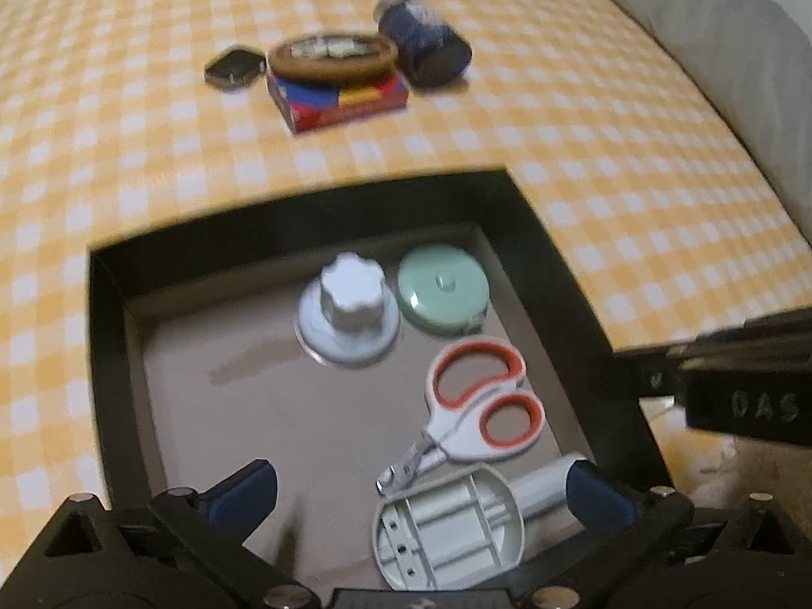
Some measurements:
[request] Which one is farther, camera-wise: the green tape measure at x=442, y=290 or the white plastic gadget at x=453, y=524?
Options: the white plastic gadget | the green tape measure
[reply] the green tape measure
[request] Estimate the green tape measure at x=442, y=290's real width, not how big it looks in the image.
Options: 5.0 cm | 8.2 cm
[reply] 5.0 cm
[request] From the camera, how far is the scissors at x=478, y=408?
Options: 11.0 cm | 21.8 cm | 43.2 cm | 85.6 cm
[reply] 21.8 cm
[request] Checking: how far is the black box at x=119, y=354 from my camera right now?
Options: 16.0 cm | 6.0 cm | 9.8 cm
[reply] 16.0 cm
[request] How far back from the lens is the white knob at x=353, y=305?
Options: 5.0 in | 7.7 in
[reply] 7.7 in
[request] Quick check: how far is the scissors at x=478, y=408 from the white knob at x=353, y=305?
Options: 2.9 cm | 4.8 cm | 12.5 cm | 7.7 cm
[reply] 7.7 cm
